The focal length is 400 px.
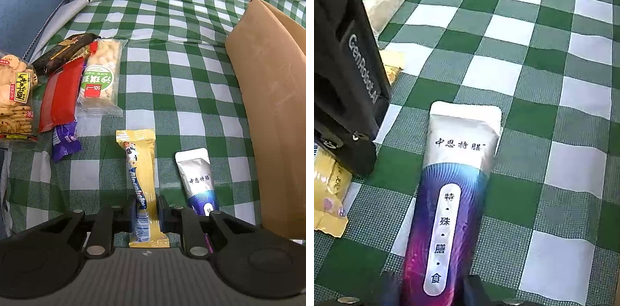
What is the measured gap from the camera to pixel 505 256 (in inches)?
7.13

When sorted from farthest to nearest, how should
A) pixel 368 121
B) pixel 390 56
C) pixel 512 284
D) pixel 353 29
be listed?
1. pixel 390 56
2. pixel 512 284
3. pixel 368 121
4. pixel 353 29

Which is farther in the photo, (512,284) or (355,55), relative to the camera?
(512,284)

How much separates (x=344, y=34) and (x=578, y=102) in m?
0.180

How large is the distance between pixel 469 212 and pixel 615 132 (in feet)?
0.403

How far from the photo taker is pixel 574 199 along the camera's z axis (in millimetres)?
200

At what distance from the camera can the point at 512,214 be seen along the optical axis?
19.4 centimetres

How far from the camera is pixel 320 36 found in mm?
84

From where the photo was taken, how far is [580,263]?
179 mm

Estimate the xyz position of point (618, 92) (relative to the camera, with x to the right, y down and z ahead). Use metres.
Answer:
(0.100, -0.041, 0.252)

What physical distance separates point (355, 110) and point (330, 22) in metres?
0.038

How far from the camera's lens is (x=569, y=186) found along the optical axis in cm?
20.5

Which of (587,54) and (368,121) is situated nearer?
(368,121)

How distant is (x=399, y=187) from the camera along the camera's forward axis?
20.2 centimetres

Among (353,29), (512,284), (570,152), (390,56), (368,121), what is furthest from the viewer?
(390,56)

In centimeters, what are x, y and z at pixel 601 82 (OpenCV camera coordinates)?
(9.0, -4.8, 25.6)

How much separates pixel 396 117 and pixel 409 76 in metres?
0.037

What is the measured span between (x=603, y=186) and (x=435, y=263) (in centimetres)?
11.1

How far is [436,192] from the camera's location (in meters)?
0.155

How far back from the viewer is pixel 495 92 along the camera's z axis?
9.73 inches

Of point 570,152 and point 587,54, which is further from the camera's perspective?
point 587,54

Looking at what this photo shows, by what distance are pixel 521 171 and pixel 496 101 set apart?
0.173 ft

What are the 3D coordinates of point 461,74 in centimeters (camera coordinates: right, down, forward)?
(-0.3, -5.1, 25.6)
